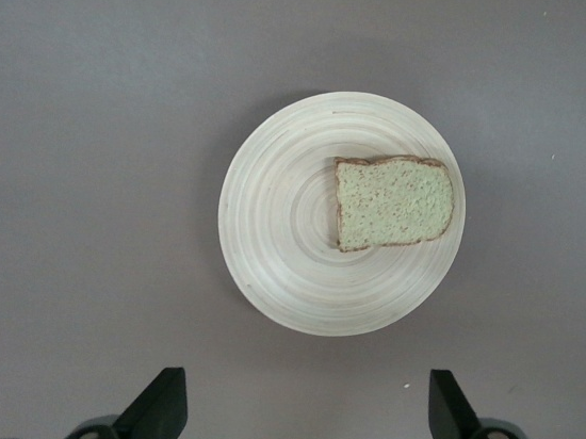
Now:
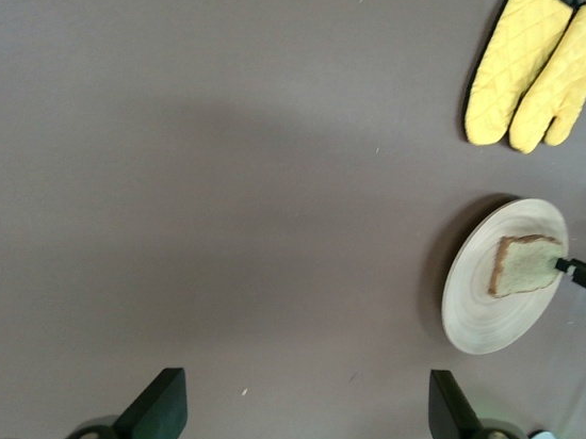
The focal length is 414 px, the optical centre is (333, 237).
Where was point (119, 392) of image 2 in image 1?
[304, 367]
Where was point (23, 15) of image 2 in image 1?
[274, 52]
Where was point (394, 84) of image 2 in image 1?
[574, 91]
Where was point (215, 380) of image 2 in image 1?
[382, 370]
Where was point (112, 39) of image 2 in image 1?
[331, 65]
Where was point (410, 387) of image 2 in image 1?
[574, 412]
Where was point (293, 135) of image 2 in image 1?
[471, 143]
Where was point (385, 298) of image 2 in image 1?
[551, 310]
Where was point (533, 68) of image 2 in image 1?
out of view
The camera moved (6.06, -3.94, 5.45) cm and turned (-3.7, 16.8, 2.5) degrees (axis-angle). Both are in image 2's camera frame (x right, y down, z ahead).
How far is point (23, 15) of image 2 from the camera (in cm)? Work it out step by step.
Match in image 1: (274, 52)
Lens distortion: small
Without the rotation = (274, 52) rotated by (3.7, -16.8, -2.5) degrees = (126, 5)
Disparity in x = 126 - 23 = 103 px
Pixels from centre = 126 - 333 = -207 px
Depth = (focal length * move right - pixels from centre * move ahead) / disparity = (414 * 6.06 - (-207) * 5.45) / 103 = (2508.84 - (-1128.15)) / 103 = 3636.99 / 103 = 35.3 cm
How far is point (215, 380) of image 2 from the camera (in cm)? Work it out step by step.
Match in image 1: (382, 370)
Lens distortion: small
Without the rotation = (382, 370) rotated by (3.7, -16.8, -2.5) degrees = (265, 342)
Disparity in x = 265 - 215 = 50 px
Pixels from centre = 265 - 333 = -68 px
Depth = (focal length * move right - pixels from centre * move ahead) / disparity = (414 * 6.06 - (-68) * 5.45) / 50 = (2508.84 - (-370.6)) / 50 = 2879.44 / 50 = 57.6 cm
